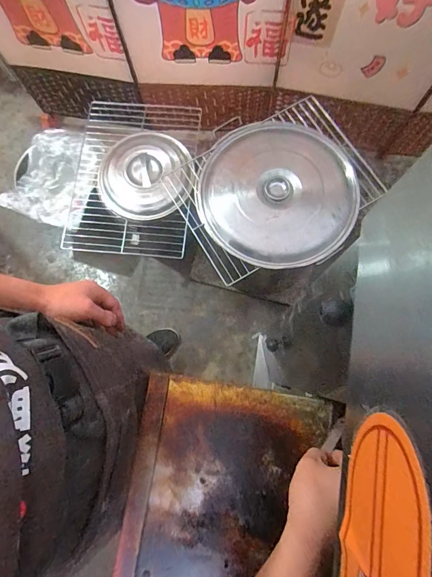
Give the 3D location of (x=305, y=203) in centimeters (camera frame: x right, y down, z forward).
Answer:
(25.3, -24.0, 99.3)

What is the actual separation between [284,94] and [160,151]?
0.513m

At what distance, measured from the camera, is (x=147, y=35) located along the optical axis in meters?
1.086

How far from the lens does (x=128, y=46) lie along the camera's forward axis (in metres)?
1.137

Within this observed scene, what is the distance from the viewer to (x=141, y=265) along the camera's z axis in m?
1.504

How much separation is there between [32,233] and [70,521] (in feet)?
4.980

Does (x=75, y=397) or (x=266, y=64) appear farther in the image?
(x=266, y=64)

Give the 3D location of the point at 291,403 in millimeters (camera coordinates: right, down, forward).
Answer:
(114, 173, 530)

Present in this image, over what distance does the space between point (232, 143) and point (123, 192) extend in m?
0.386

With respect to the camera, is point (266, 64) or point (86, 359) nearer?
point (86, 359)

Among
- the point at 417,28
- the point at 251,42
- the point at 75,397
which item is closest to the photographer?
the point at 75,397

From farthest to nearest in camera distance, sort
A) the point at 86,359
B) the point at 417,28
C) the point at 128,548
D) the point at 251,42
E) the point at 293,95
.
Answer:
the point at 293,95
the point at 251,42
the point at 417,28
the point at 128,548
the point at 86,359

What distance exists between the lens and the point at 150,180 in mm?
1124

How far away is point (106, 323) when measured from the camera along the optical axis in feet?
1.680

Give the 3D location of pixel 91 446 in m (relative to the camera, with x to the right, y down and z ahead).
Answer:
(-0.129, 0.163, 0.364)

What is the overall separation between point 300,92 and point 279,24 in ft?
0.856

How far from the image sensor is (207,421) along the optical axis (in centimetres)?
51.9

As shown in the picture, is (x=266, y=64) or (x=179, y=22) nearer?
(x=179, y=22)

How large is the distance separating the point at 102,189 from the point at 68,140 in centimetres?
32.5

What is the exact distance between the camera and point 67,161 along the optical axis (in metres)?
1.317

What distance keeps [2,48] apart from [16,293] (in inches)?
53.50

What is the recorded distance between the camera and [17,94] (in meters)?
1.676

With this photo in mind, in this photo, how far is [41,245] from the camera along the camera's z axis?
5.260 feet
